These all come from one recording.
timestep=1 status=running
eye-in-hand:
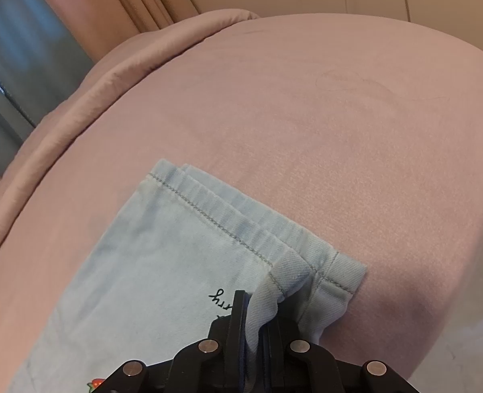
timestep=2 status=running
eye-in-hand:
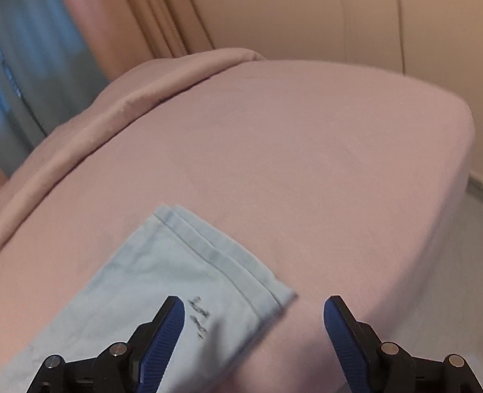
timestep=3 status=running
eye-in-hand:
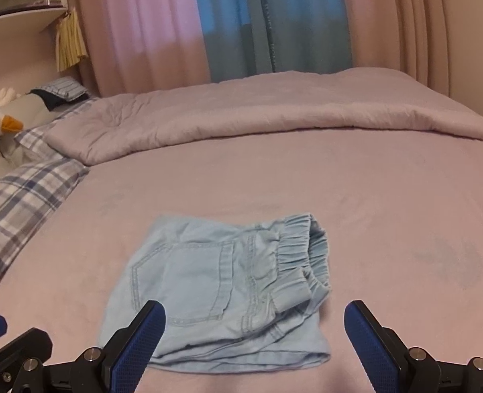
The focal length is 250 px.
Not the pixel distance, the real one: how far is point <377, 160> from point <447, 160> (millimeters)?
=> 189
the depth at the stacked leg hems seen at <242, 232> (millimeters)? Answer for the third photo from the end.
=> 136
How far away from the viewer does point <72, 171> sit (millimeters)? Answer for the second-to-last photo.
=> 568
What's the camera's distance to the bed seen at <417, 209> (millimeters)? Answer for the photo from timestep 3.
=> 308
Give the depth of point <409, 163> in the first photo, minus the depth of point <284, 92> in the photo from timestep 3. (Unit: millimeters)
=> -746
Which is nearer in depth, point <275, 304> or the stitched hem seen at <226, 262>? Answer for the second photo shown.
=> point <275, 304>
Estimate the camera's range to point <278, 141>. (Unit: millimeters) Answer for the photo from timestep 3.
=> 607
